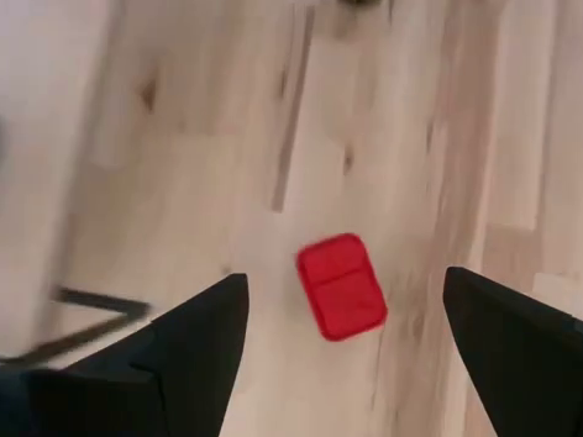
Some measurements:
In the comparison between the spot at (x=30, y=247) and the spot at (x=530, y=382), the closer to the camera is the spot at (x=530, y=382).
From where the picture was taken, the tin at (x=341, y=299) is about 26.1 centimetres away.
Relative to the camera, the spot at (x=352, y=341) sits at a depth of 33.7 centimetres.
